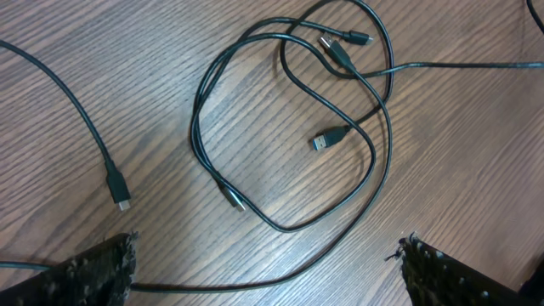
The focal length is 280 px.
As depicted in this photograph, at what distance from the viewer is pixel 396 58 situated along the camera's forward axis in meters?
0.312

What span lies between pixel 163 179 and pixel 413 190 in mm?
282

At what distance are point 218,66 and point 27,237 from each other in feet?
0.672

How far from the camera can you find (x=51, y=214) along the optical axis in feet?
0.706

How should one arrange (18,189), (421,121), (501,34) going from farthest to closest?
1. (501,34)
2. (421,121)
3. (18,189)

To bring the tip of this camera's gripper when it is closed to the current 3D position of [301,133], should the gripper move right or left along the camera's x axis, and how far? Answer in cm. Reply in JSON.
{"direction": "right", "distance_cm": 3.0}

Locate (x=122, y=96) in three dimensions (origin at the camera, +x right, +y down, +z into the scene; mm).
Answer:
(-124, -47, 227)

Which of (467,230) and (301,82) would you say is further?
(467,230)

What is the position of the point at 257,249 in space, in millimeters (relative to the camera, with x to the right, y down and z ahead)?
(-16, 95, 272)

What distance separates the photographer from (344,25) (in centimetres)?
28.9

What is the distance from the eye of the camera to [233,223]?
263 mm

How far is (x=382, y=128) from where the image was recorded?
0.312 m

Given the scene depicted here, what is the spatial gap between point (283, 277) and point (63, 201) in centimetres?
20.9

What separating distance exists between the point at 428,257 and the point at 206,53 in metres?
0.229

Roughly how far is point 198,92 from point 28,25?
5.09 inches

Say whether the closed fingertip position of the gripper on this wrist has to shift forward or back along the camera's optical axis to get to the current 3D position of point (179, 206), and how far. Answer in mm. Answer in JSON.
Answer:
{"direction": "forward", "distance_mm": 151}

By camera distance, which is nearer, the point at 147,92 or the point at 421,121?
the point at 147,92

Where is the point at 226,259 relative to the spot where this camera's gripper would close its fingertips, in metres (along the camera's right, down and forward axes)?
(-0.043, 0.068, 0.168)

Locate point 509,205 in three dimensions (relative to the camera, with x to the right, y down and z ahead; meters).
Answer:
(0.339, 0.075, 0.392)

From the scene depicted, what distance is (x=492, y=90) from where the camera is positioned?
14.42 inches

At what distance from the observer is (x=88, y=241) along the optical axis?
8.85 inches

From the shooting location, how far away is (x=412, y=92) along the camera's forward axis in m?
0.323

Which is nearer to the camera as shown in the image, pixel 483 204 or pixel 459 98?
pixel 459 98

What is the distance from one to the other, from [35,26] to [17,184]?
0.393 feet

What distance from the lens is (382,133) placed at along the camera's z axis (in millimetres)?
312

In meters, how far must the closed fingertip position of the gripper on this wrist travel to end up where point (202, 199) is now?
0.170

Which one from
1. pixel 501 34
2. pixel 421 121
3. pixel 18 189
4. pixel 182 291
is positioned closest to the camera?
pixel 18 189
